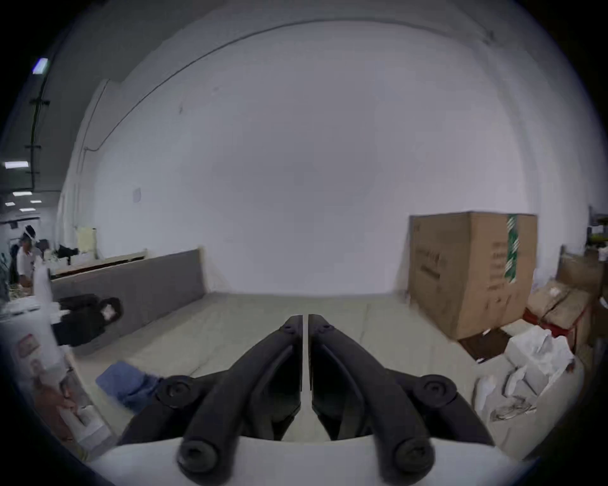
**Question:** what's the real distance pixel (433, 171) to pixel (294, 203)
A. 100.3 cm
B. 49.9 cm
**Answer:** A

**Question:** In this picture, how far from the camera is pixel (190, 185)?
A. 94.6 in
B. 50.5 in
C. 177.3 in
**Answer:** B

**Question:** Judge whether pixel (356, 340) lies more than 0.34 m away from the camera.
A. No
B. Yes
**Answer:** B

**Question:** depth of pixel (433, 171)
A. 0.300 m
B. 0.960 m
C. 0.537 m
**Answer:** B

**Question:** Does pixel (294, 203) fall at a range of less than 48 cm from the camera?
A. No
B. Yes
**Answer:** A

